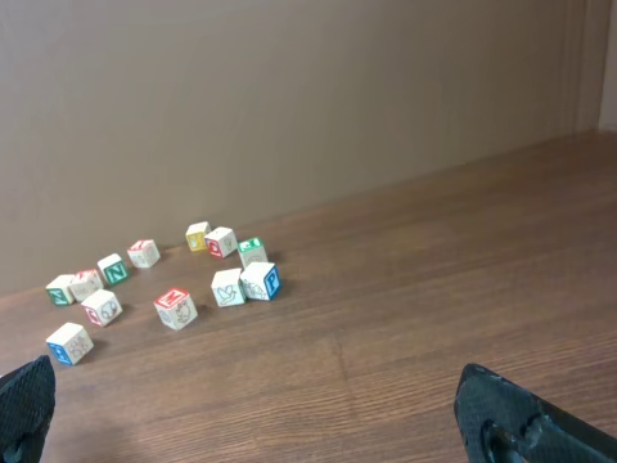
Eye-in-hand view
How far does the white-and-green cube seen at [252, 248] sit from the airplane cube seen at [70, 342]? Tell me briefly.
Close to 22.3 cm.
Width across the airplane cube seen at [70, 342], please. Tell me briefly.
That'd be about 4.1 cm.
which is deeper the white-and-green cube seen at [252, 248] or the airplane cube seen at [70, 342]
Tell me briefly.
The white-and-green cube is the farther one.
